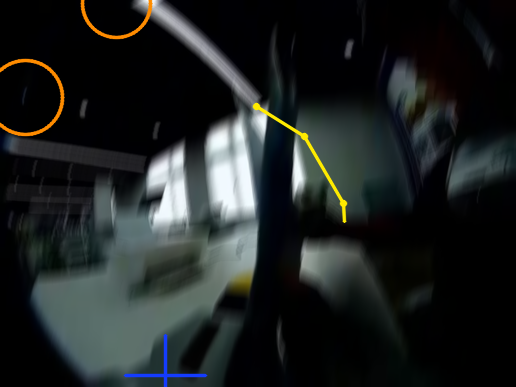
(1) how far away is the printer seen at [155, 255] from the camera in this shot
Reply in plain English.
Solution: That's 0.44 metres.
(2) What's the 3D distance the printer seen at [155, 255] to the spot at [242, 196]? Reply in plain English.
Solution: Approximately 2.41 metres.
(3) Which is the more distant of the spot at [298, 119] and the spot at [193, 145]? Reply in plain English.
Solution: I'd go with the spot at [193, 145].
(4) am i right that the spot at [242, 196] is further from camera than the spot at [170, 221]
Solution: no
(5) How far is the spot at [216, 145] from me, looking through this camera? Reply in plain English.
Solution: Close to 3.10 metres.
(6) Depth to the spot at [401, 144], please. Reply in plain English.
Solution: I'd estimate 1.82 metres.
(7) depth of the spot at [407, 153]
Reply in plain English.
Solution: Its depth is about 1.72 metres.
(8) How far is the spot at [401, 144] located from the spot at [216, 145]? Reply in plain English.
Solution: Somewhere around 3.20 metres.
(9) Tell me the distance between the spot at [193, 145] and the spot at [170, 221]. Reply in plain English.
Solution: Looks like 1.81 metres.
